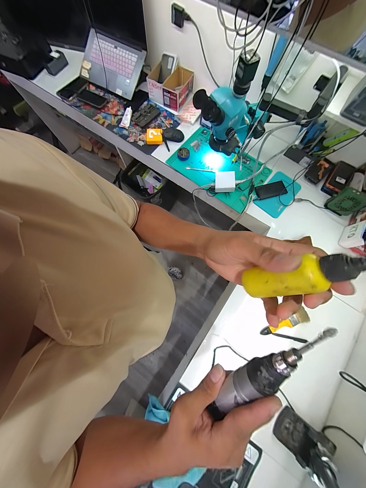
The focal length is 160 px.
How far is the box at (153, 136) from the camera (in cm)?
80.9
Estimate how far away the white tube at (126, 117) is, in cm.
82.9
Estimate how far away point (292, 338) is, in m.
0.586
